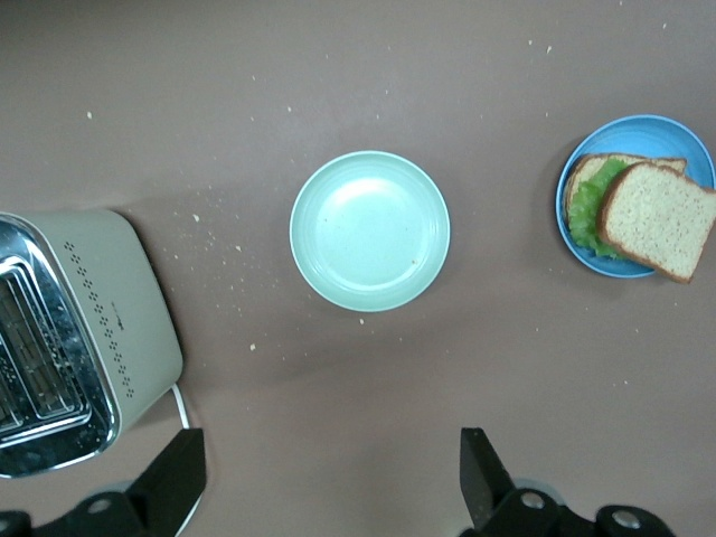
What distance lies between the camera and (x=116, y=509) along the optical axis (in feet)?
0.333

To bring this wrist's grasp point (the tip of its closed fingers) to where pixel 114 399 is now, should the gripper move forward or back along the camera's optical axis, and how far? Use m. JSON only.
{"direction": "forward", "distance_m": 0.246}

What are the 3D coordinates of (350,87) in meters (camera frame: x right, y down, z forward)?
(-0.013, -0.227, 0.528)

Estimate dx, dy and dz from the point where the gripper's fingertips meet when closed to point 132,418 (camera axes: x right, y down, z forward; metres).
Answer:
(-0.223, 0.086, 0.275)

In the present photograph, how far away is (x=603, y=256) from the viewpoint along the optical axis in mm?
554

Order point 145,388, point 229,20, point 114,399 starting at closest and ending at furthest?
1. point 114,399
2. point 145,388
3. point 229,20

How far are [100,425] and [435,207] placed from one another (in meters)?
0.429

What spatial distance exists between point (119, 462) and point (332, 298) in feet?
1.283

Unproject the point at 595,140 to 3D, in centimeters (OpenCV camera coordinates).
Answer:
(29.2, -16.6, 53.6)

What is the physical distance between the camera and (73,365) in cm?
39.5

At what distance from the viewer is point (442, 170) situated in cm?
54.6

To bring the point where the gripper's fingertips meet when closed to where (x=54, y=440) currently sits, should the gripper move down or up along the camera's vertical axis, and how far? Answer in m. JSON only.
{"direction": "down", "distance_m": 0.095}

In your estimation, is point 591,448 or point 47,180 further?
point 591,448

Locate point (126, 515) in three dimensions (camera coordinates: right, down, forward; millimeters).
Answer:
(-54, 56, 100)

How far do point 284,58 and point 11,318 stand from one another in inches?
15.65

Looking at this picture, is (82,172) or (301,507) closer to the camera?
(82,172)

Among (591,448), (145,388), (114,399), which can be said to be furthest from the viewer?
(591,448)

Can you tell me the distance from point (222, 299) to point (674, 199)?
0.560m

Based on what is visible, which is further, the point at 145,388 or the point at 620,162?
the point at 620,162

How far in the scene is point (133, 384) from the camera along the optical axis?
1.450 feet

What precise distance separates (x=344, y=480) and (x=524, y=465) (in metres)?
0.257

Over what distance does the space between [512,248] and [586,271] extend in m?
0.104

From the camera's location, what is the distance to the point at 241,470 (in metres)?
0.611

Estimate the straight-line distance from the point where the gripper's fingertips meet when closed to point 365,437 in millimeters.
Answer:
471

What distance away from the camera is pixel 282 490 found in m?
0.617

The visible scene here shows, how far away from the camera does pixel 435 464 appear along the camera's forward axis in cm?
61.1

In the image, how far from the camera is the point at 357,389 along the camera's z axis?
0.592m
